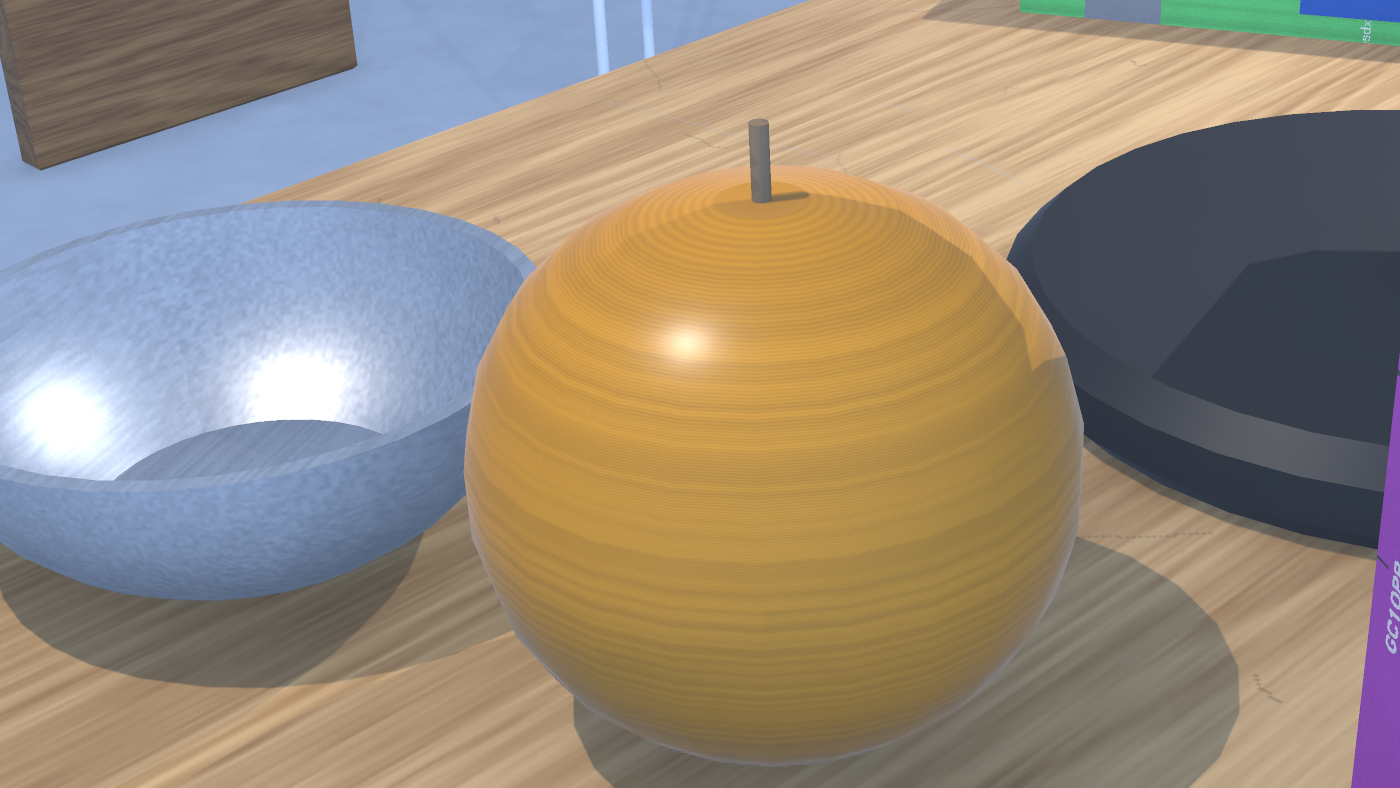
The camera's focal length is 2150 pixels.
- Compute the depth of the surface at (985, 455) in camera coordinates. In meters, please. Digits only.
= 0.25
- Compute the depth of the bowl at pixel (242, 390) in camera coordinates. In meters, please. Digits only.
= 0.38
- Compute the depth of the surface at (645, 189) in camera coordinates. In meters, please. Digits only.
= 0.47
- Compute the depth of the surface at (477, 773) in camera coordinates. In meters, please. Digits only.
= 0.29
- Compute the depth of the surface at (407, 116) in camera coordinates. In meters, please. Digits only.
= 2.27
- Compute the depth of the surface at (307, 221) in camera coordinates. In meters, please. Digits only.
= 0.38
